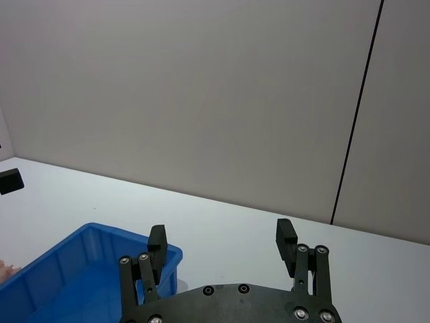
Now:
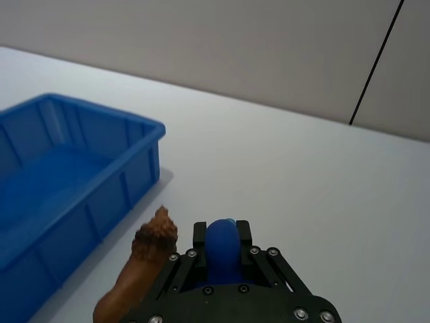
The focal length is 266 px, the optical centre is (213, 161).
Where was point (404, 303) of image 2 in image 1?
out of view
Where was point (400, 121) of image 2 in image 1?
[371, 221]
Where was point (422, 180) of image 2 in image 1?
[394, 278]
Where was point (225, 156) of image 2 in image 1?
[229, 264]
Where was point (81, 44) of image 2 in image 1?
[104, 160]
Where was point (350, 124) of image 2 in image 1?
[331, 224]
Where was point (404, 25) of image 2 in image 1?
[356, 154]
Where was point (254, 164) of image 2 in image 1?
[253, 271]
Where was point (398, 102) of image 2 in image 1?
[365, 207]
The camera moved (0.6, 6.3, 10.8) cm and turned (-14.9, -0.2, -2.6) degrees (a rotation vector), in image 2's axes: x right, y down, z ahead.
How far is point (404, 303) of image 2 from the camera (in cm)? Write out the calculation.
Same point in image 1: out of view, so can't triangulate
Depth by eye ≈ 22.6 cm
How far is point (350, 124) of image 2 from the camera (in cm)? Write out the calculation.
Same point in image 1: (331, 224)
Lens distortion: small
Corrected for the turn = (331, 224) rotated by (14.9, 0.2, 2.6) degrees = (327, 159)
Parallax in y = 159 − 124 = 35 px
Pixels from centre = 159 − 161 = -2 px
Depth = (focal length × move down − pixels from centre × move ahead) / parallax = (266 × 6.3 − (-2) × 10.8) / 35 = (1675.8 − (-21.6)) / 35 = 1697.4 / 35 = 48.5 cm
